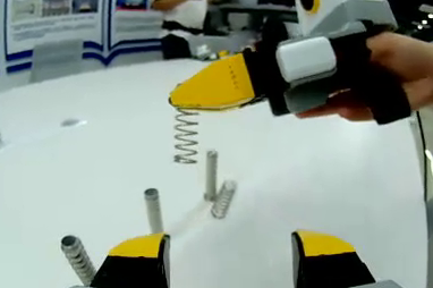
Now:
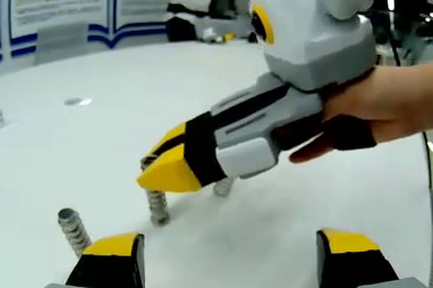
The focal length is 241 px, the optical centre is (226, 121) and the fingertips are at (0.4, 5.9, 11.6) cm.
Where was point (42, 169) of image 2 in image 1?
[42, 192]
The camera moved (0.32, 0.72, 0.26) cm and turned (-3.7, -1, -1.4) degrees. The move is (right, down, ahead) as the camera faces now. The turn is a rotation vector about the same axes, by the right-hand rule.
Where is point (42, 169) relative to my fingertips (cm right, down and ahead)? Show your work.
Match in image 1: (42, 192)
Lens distortion: too large to triangulate
Estimated depth: about 22.6 cm
Right of the camera: about -22.4 cm
Down from the camera: about 5.9 cm
Offset = (right, down, depth) - fingertips = (-22.4, 5.9, 22.6) - (0.4, 5.9, 11.6) = (-22.8, 0.0, 11.0) cm
Between the fingers? no
